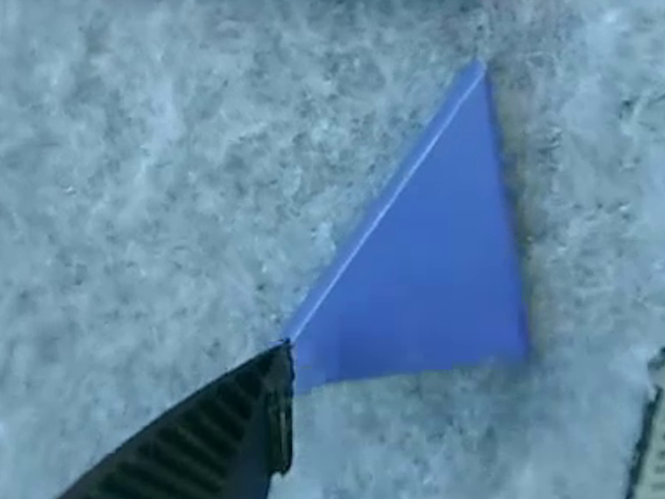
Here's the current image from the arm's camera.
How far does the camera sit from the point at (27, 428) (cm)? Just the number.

15.5

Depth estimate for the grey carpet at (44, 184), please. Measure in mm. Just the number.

133

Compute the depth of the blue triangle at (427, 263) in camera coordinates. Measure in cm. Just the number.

12.6

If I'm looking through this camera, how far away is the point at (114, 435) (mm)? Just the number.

155

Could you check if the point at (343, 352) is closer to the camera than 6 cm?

Nope.

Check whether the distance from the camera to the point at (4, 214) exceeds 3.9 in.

Yep.

